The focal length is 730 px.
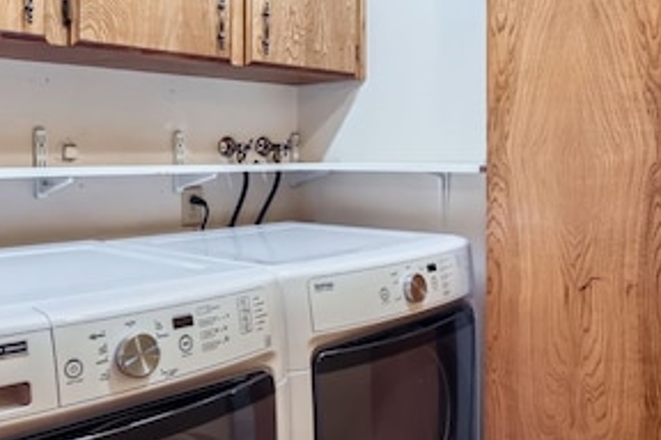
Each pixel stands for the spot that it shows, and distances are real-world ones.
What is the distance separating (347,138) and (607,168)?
3.18ft

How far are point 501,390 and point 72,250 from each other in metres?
1.06

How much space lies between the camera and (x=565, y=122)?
1.59 meters

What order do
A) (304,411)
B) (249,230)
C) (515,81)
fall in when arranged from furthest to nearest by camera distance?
(249,230), (515,81), (304,411)

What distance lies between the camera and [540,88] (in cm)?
162

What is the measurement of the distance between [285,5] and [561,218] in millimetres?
967

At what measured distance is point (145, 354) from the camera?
3.66 feet

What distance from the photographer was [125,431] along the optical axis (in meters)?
1.09

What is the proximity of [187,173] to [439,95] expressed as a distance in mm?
748

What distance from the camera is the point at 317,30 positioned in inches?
82.8

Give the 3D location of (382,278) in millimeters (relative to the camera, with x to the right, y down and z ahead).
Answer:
(112, 121, 1542)

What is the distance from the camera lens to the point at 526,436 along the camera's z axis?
170 cm

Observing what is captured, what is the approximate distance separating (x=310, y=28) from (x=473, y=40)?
0.47m

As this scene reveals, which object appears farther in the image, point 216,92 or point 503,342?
point 216,92

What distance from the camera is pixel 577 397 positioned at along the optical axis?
5.31 ft

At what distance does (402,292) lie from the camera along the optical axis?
62.4 inches

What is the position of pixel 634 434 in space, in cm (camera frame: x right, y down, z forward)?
(65, 45, 154)

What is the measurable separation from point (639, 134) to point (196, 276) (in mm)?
943

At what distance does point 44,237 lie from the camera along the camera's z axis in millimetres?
1899

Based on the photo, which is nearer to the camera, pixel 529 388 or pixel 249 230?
pixel 529 388

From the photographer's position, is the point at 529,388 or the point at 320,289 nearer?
the point at 320,289

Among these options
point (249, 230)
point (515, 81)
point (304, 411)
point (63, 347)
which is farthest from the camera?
point (249, 230)

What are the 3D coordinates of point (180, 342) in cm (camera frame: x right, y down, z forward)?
(-23, 19, 117)
